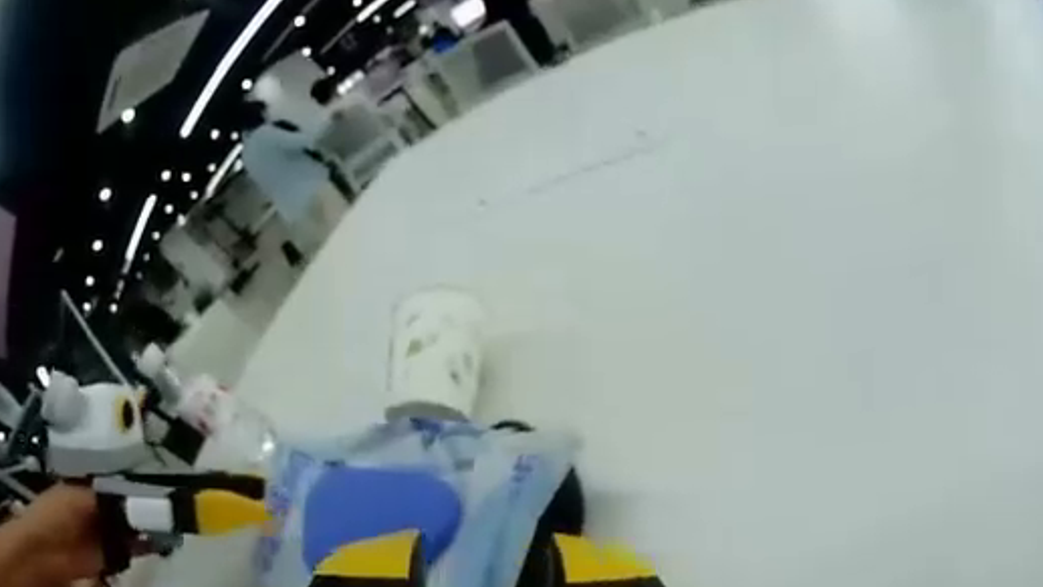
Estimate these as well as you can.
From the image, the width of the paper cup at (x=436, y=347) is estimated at 5.4 cm.
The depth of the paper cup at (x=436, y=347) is 25.0 cm.
